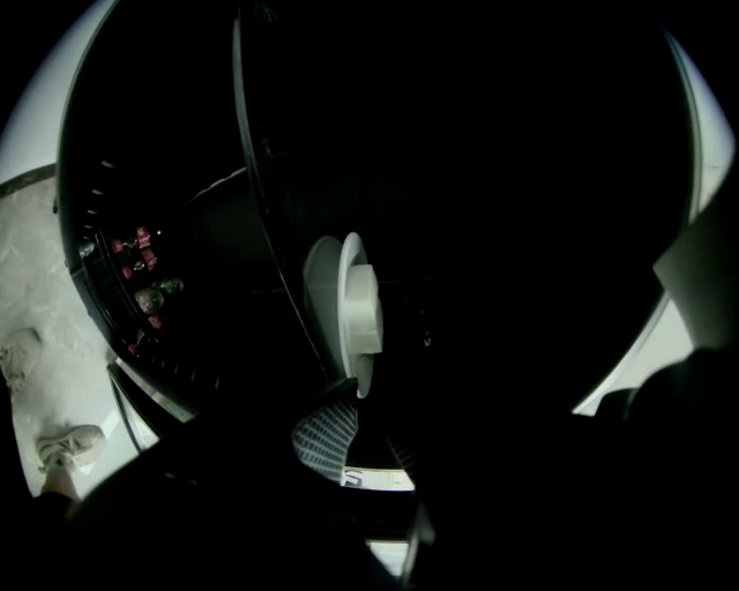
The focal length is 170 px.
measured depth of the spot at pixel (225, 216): 29.5 centimetres
